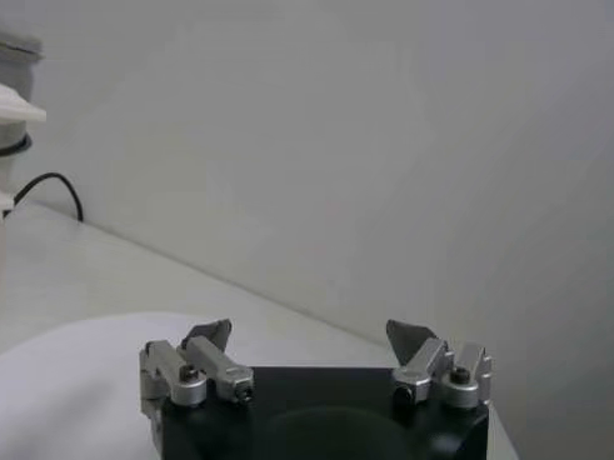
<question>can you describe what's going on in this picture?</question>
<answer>a black gripper with silver metal jaws is in front of a pale surface with a plain grey-white wall behind it. there's a rounded white shape at the lower left, and some white items and a dark cable at the left edge. the jaws are apart and nothing seems to be held between them.</answer>
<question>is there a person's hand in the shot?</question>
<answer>no, there's no hand in view.</answer>
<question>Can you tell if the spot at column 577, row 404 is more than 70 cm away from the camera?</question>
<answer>No</answer>
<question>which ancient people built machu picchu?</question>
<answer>machu picchu was built by the inca.</answer>
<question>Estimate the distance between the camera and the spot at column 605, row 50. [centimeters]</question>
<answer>Its depth is about 43 cm.</answer>
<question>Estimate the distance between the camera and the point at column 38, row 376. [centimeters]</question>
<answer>28 cm from the camera.</answer>
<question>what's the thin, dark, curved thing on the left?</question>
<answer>a black cable</answer>
